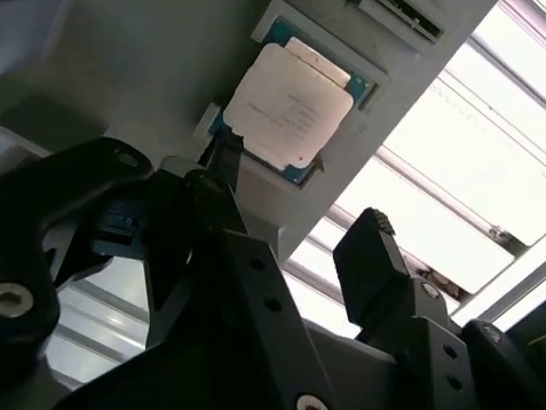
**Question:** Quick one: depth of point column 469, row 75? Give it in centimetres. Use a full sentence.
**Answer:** In this image, the depth of point column 469, row 75 is roughly 19.8 centimetres.

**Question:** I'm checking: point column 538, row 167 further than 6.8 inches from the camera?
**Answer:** Yes

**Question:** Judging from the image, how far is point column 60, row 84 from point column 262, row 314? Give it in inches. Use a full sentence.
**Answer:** The distance of point column 60, row 84 from point column 262, row 314 is about 6.4 inches.

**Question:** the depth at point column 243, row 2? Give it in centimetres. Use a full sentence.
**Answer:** The depth of point column 243, row 2 is 17.9 centimetres.

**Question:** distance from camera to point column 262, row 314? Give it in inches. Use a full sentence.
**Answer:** Along the camera's viewing axis, point column 262, row 314 is 3.0 inches out.

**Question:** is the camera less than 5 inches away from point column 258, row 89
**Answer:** No

